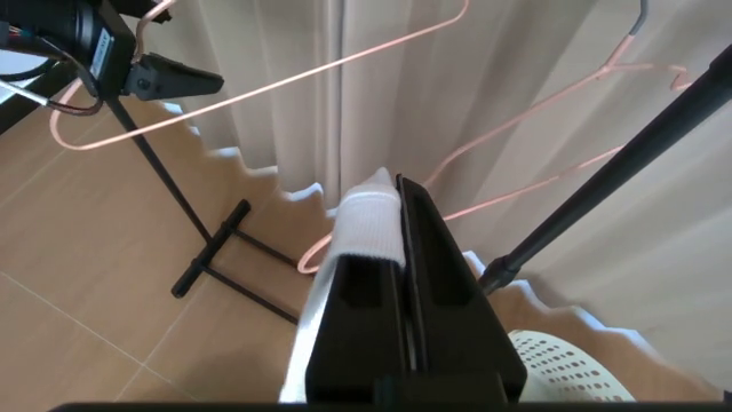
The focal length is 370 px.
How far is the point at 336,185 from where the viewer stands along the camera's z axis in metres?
1.24

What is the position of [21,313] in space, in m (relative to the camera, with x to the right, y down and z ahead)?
(-1.086, 0.337, 1.159)

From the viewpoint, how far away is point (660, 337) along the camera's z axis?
1.14m

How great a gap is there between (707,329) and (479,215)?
0.67 metres

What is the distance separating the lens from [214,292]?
1.25 metres

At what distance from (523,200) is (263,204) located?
93.1 centimetres

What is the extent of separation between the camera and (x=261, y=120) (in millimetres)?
1218

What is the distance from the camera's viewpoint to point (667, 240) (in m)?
0.80

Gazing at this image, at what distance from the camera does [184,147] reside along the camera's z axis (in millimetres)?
1543

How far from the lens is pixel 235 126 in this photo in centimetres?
135.0

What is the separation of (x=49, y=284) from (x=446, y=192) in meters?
1.32

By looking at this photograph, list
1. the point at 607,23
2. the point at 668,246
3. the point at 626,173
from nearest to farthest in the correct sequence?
the point at 626,173
the point at 607,23
the point at 668,246

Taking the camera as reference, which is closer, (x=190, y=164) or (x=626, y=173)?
(x=626, y=173)

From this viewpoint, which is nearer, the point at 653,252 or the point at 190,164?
the point at 653,252

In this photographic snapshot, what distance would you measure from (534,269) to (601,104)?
0.66 meters

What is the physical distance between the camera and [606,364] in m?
1.23

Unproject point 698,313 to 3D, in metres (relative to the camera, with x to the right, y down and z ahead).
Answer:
(0.865, 0.276, 0.953)

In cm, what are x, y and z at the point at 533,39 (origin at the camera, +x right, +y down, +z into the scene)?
(28.5, -28.1, 62.1)

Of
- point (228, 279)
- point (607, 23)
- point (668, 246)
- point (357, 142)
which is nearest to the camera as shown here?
point (607, 23)

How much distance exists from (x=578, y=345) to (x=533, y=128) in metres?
0.90

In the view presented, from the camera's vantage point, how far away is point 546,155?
0.82 meters

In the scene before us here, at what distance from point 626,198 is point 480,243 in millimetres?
512

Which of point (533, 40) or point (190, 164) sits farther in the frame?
point (190, 164)
